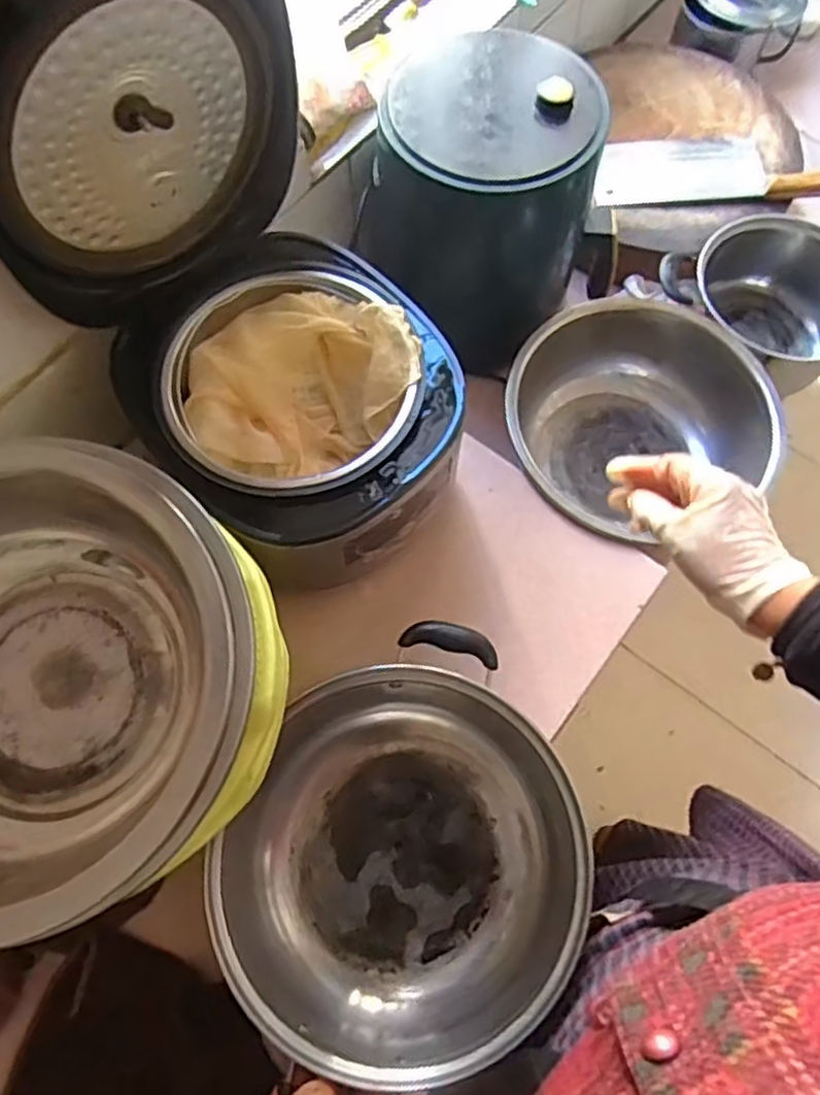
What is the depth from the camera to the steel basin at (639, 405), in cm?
78.0
